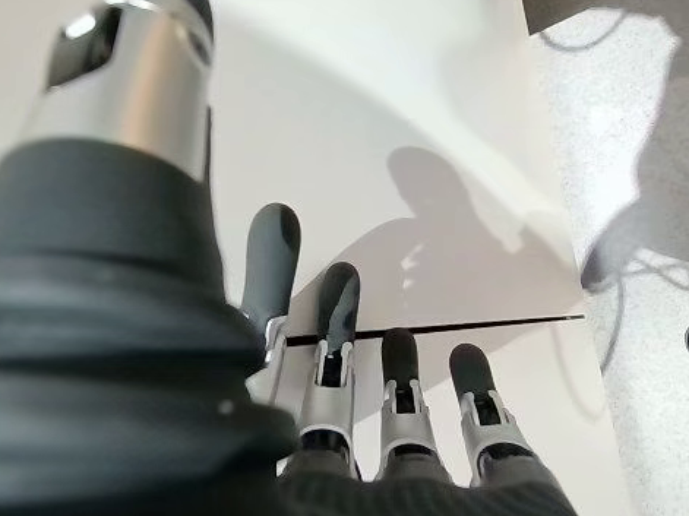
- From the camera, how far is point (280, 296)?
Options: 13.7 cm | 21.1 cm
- 13.7 cm
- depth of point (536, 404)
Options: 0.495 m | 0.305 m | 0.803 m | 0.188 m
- 0.305 m
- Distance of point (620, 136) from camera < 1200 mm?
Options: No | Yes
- Yes
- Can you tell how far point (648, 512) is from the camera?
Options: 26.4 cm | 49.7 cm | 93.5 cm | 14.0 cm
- 49.7 cm
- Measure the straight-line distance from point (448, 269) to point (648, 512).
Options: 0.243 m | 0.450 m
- 0.450 m
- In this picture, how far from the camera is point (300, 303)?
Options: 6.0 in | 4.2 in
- 6.0 in
